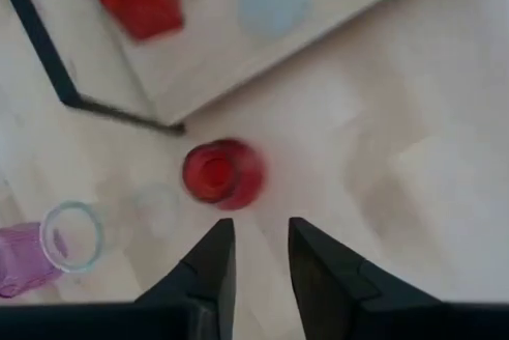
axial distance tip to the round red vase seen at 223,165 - 12.9cm
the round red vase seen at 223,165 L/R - Left
